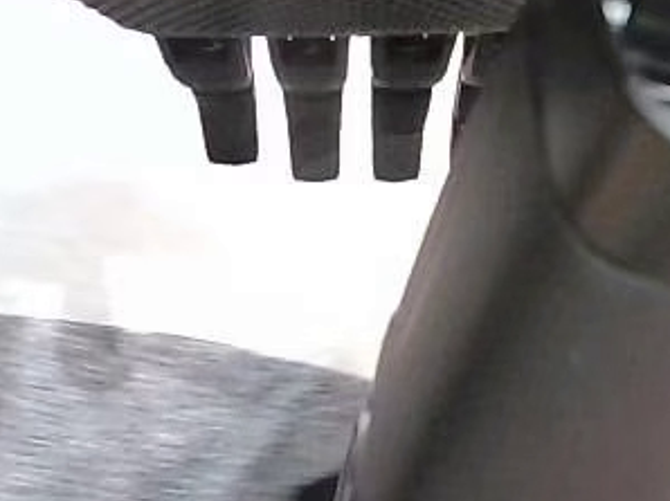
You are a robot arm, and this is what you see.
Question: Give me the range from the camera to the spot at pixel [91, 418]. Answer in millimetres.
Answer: 481

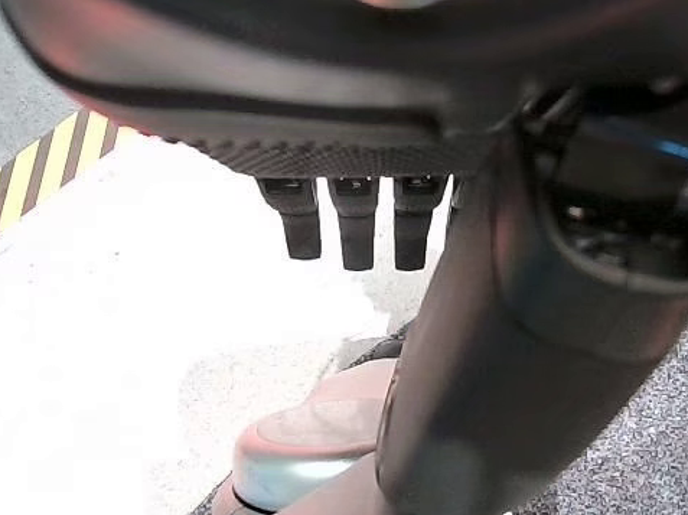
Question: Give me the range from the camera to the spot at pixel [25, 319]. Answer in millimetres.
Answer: 524

